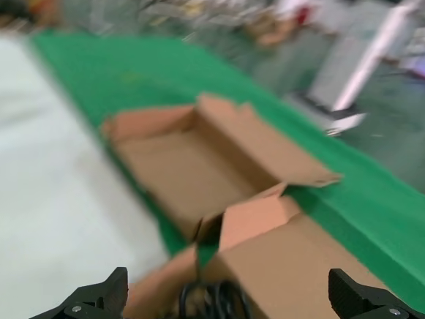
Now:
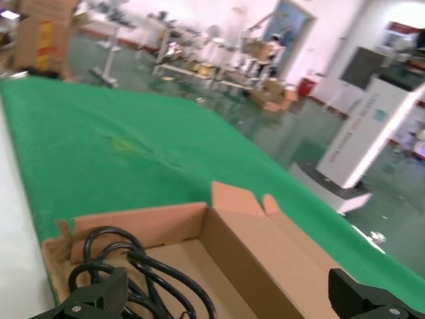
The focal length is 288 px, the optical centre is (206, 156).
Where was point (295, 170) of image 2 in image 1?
[287, 98]
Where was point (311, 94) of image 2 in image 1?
[307, 21]
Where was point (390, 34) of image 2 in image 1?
out of view
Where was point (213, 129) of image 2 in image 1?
[201, 61]
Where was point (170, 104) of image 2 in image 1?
[163, 44]
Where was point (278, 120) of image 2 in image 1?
[274, 53]
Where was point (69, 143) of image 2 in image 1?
[91, 80]
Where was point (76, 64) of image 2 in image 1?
[64, 18]
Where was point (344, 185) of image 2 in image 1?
[335, 107]
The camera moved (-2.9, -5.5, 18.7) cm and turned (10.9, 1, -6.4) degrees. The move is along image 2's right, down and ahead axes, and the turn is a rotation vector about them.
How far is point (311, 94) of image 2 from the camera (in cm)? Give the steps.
Same point in image 1: (307, 21)
Lens distortion: small
Corrected for the turn = (307, 21) rotated by (-10.9, -1, 6.4) degrees = (306, 94)
Shift in x = 306 − 311 = -5 px, too small to triangulate
Depth ≈ 625.6 cm
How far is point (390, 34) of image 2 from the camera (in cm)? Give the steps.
Same point in image 1: out of view, so can't triangulate
Depth ≈ 543.3 cm
